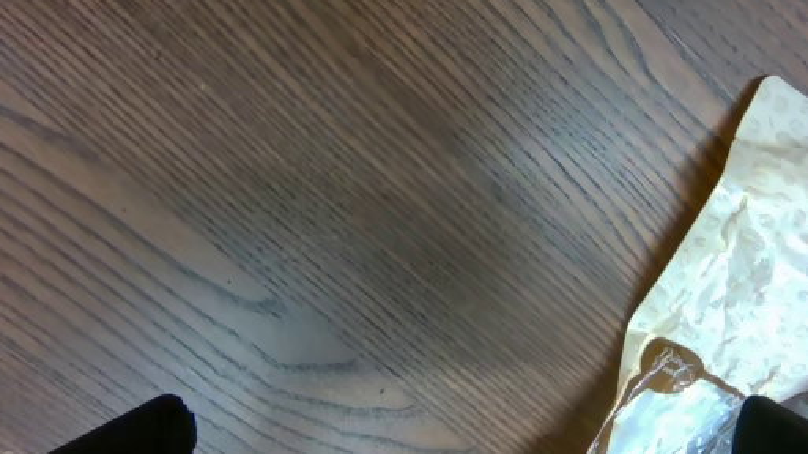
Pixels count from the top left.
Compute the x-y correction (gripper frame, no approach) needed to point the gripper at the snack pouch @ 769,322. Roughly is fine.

Right 11cm / down 3cm.

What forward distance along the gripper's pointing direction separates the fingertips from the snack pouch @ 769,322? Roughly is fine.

8cm.

